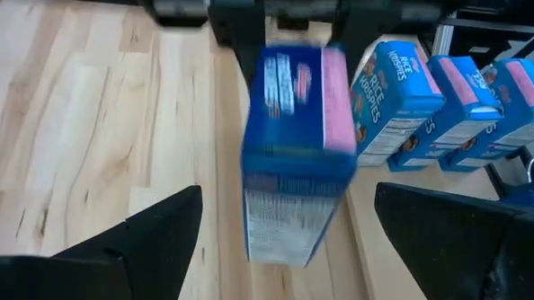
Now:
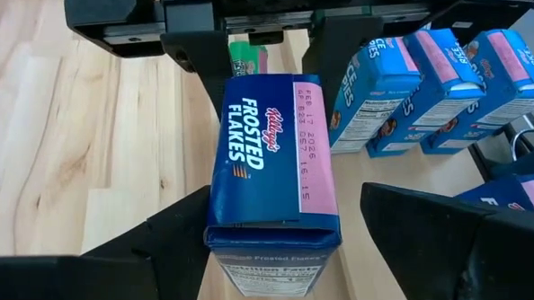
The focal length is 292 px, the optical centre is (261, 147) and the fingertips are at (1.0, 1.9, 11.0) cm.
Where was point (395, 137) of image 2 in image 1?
[416, 153]
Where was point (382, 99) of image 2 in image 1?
[407, 117]
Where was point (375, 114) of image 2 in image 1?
[399, 131]
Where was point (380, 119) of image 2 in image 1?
[404, 136]
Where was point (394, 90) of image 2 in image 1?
[418, 110]
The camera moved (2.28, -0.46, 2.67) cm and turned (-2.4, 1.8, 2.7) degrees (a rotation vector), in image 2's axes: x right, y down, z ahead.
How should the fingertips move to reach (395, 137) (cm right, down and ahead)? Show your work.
Match in image 1: (416, 153)
Lens distortion: small
With the camera's turn undone = (416, 153) rotated by (2.4, -1.8, -2.7) degrees = (404, 134)
Disparity in x = 404 - 395 = 9 px, too small to triangulate
Depth ~ 28.9 cm
Right of the camera = (x - centre x) * depth / focal length = (395 - 261) * 28.9 / 292 = 13.3 cm
Down from the camera = (y - centre y) * depth / focal length = (137 - 147) * 28.9 / 292 = -1.0 cm
From the fingertips = (right, down, depth) - fingertips = (13.3, -1.0, 28.9) - (1.0, 1.9, 11.0) = (12.3, -2.9, 17.9) cm
Between the fingers? no
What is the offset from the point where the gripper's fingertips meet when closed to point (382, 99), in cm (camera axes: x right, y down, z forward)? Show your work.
Match in image 1: (407, 117)
Lens distortion: small
With the camera's turn undone = (407, 117) rotated by (2.4, -1.8, -2.7) degrees = (395, 99)
Disparity in x = 395 - 382 = 13 px
Pixels from centre = 395 - 261 = 134 px
Depth = (focal length * move right - pixels from centre * move ahead) / disparity = (292 * 2.28 - 134 * 2.67) / 13 = (665.76 - 357.78) / 13 = 307.98 / 13 = 23.7 cm
Right of the camera = (x - centre x) * depth / focal length = (382 - 261) * 23.7 / 292 = 9.8 cm
Down from the camera = (y - centre y) * depth / focal length = (99 - 147) * 23.7 / 292 = -3.9 cm
From the fingertips = (right, down, depth) - fingertips = (9.8, -3.9, 23.7) - (1.0, 1.9, 11.0) = (8.8, -5.8, 12.7) cm
Between the fingers? no
